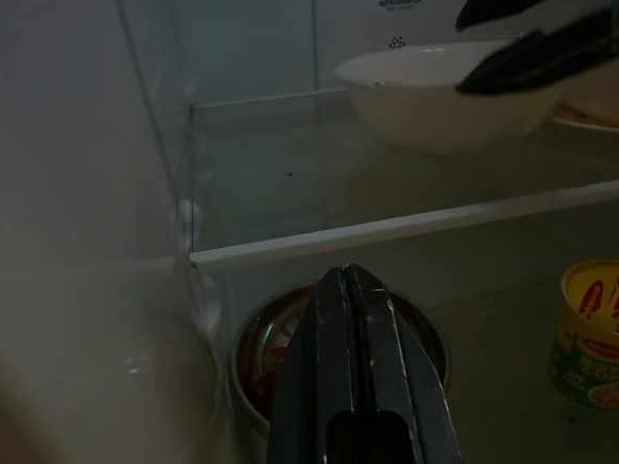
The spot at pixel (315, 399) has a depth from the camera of 68 millimeters.
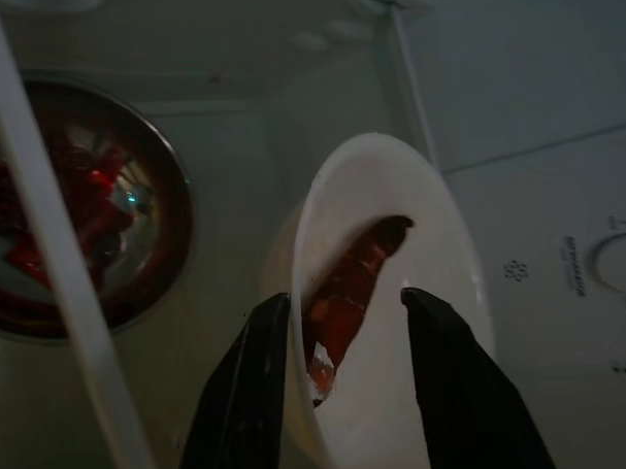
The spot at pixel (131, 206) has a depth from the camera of 329 millimeters.
